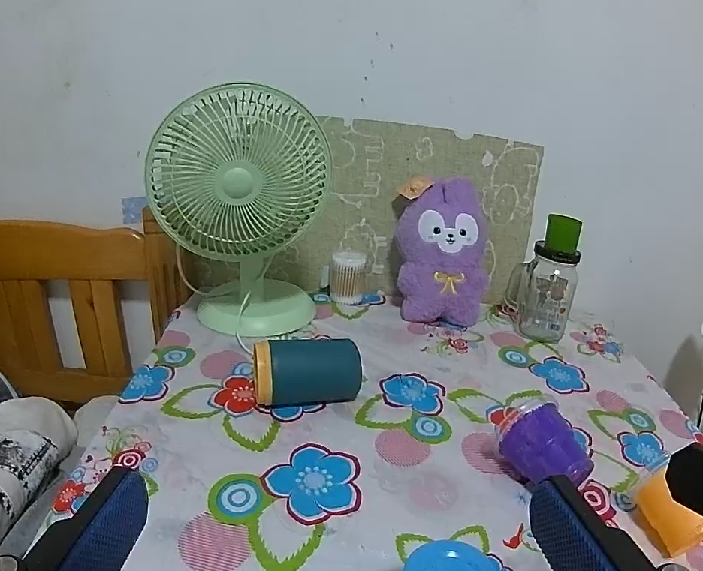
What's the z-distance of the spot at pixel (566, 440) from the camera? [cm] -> 35.4 cm
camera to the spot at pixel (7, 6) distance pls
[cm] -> 54.0 cm
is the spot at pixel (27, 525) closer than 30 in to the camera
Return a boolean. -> true
